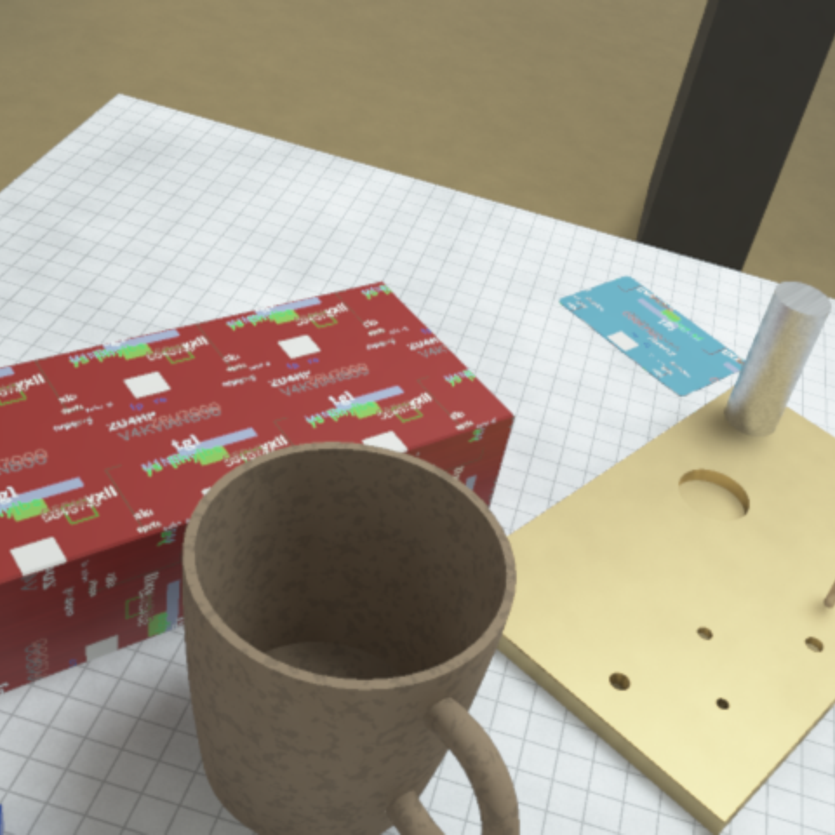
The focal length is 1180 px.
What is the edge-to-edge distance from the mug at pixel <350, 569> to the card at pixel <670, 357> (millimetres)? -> 218
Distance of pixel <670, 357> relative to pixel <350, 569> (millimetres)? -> 250
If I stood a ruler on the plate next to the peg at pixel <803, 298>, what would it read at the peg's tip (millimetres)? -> 66
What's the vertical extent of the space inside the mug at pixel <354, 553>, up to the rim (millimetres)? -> 80
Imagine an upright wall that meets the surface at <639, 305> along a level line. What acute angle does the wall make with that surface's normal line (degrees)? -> 0
